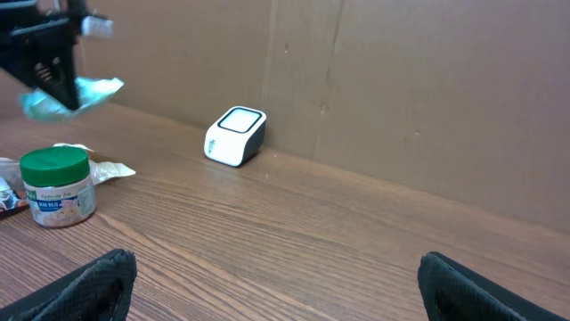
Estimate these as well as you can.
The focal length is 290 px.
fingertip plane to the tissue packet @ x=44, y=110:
28.0 centimetres
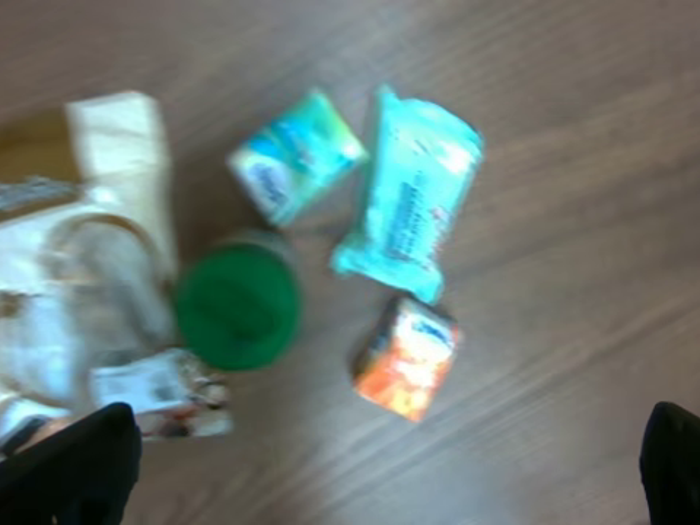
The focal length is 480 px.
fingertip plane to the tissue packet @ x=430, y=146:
23.2 centimetres
